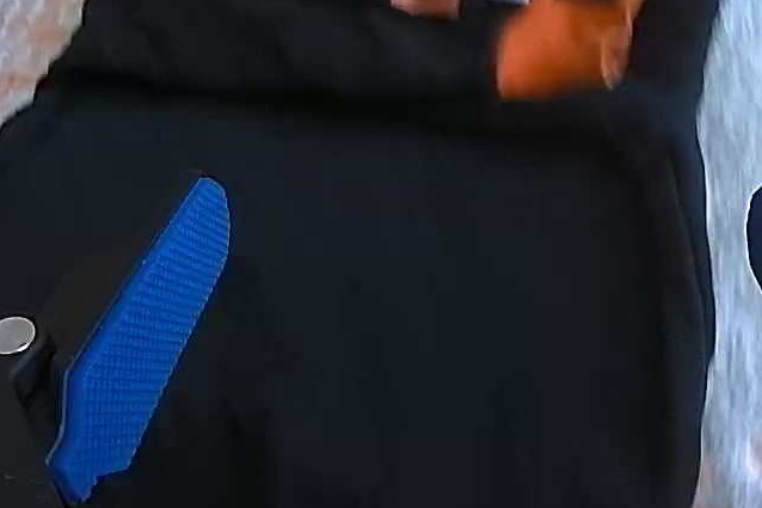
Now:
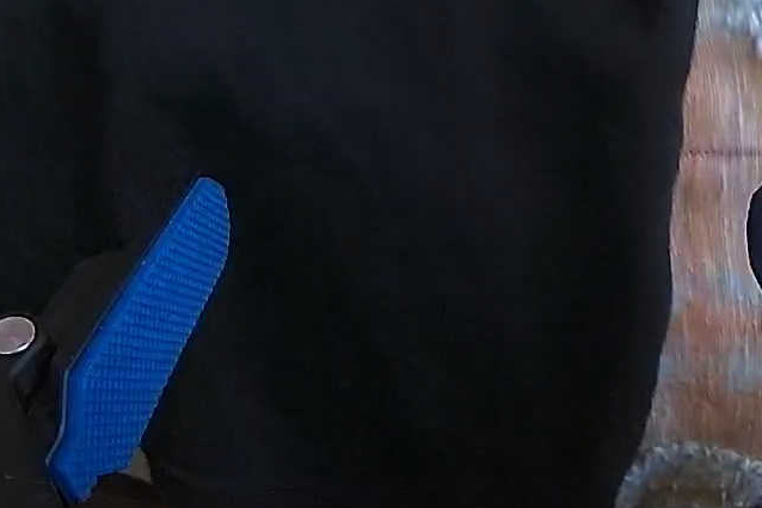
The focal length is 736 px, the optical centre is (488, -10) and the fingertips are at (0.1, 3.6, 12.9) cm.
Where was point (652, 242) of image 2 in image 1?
out of view
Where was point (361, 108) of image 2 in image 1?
out of view
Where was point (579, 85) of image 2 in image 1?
out of view
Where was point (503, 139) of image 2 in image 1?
out of view
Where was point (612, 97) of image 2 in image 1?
out of view
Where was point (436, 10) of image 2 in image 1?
[512, 478]
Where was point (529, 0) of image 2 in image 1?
[579, 480]
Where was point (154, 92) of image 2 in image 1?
out of view
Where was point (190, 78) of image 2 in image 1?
[331, 496]
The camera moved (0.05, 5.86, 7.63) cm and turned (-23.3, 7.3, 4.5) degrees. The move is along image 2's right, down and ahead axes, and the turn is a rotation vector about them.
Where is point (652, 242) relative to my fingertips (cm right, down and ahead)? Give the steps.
Same point in image 1: out of view, so can't triangulate
Depth by eye ~ 13.5 cm
Right of the camera ~ 3.2 cm
Down from the camera ~ 4.9 cm
Offset = (right, down, depth) - fingertips = (3.2, 4.9, 13.5) - (0.1, 3.6, 12.9) = (3.1, 1.3, 0.6) cm
Between the fingers? maybe
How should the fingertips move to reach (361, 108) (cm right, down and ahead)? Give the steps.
Same point in image 1: out of view, so can't triangulate
Depth by eye ~ 15.2 cm
Right of the camera = (x - centre x) * depth / focal length = (361 - 488) * 15.2 / 736 = -2.6 cm
Down from the camera = (y - centre y) * depth / focal length = (108 - (-10)) * 15.2 / 736 = 2.4 cm
Offset = (right, down, depth) - fingertips = (-2.6, 2.4, 15.2) - (0.1, 3.6, 12.9) = (-2.7, -1.2, 2.3) cm
Between the fingers? no
